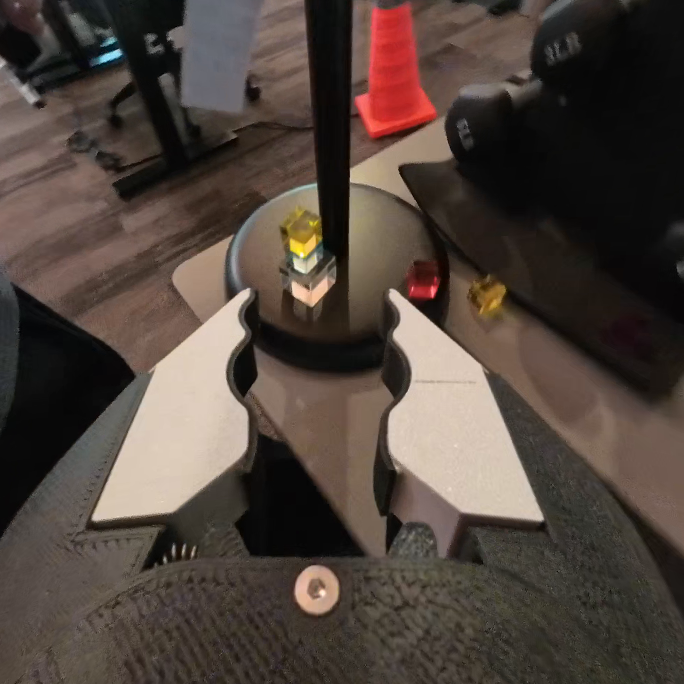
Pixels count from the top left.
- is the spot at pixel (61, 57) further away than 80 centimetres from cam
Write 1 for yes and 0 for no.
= 1
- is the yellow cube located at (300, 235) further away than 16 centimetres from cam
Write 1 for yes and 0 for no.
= 1
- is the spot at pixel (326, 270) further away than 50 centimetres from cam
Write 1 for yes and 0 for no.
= 0
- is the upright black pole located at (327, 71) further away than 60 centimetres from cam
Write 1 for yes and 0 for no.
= 0
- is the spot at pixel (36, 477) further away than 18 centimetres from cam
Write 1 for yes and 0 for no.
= 1
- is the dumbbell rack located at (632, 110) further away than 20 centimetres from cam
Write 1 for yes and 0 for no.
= 1
